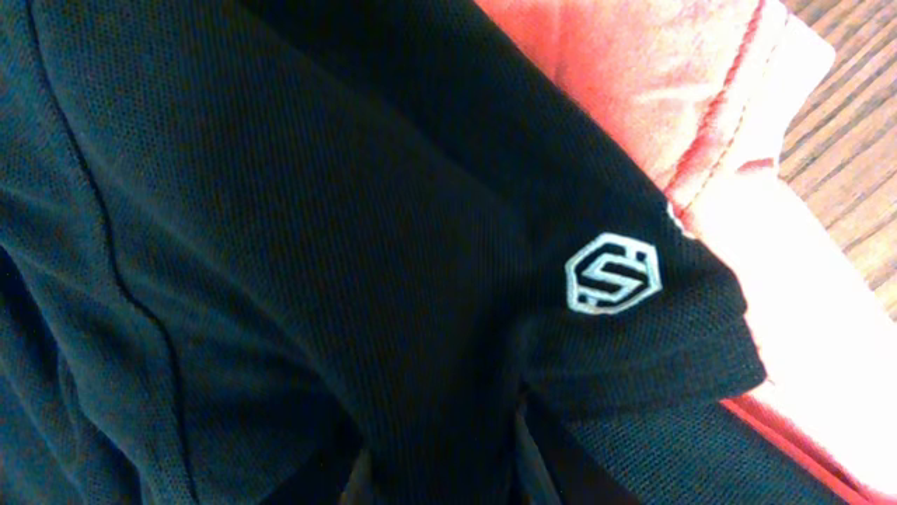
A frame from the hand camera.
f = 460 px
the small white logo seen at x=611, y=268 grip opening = 1.7 cm
